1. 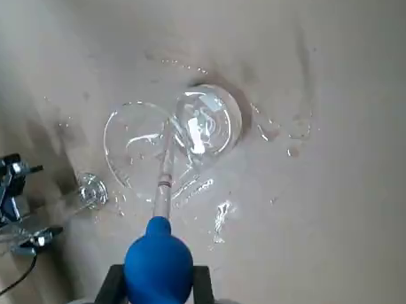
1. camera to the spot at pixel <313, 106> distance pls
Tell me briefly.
Approximately 0.335 m.
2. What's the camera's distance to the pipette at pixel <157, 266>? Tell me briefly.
Close to 0.133 m.
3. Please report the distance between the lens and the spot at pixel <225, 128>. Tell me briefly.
About 0.382 m from the camera.
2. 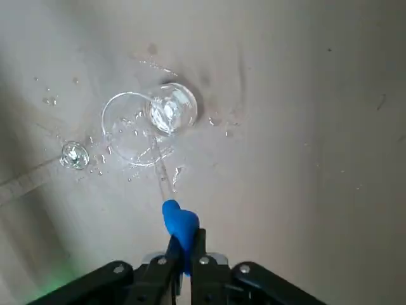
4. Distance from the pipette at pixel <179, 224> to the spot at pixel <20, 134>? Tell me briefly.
About 0.533 m.
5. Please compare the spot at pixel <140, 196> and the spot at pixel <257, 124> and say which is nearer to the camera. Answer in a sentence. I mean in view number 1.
It's the spot at pixel <257, 124>.
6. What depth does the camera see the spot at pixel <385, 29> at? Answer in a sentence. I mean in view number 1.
The spot at pixel <385, 29> sits about 0.291 m away.
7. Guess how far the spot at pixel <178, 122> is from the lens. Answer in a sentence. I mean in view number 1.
I'd estimate 0.411 m.
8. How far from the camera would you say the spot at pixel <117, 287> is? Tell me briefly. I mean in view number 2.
About 0.097 m from the camera.
